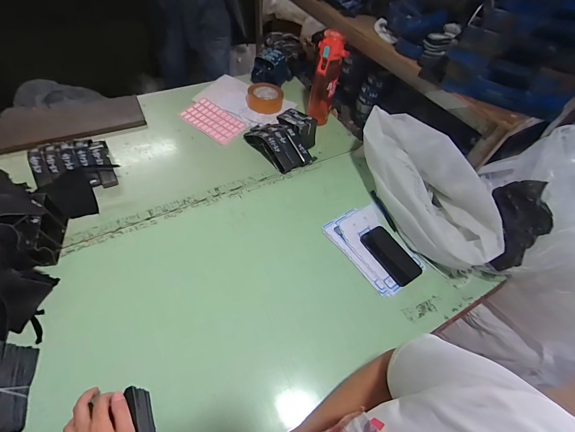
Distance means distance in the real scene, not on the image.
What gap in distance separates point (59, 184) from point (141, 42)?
1.403 metres

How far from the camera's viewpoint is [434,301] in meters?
0.624

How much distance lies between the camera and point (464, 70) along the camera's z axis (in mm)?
604

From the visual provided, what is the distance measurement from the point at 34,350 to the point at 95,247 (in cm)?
21.3

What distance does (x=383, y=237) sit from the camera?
733 mm

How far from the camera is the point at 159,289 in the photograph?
60.3 cm

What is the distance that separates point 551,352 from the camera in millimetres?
710

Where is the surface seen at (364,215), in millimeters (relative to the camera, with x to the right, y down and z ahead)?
(193, -1, 713)

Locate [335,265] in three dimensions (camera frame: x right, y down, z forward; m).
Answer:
(0.109, 0.111, 0.648)

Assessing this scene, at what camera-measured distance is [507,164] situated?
0.722 metres

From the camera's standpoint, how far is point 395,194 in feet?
2.246

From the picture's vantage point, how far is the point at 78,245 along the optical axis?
2.089ft

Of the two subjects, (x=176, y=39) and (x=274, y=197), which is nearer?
(x=274, y=197)

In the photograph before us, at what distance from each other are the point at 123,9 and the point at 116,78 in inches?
14.98

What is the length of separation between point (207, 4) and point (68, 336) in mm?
1222

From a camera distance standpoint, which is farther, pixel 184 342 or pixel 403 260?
pixel 403 260

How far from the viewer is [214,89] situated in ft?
3.309

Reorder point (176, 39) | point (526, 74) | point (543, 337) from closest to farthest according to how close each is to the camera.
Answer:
point (526, 74), point (543, 337), point (176, 39)

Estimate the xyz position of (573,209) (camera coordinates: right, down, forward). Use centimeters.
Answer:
(58.2, -1.3, 58.3)

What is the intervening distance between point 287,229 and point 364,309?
24.8 cm

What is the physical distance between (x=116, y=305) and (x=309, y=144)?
0.646 metres

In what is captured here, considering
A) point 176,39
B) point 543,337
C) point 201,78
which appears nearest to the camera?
point 543,337

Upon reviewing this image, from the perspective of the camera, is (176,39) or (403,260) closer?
(403,260)
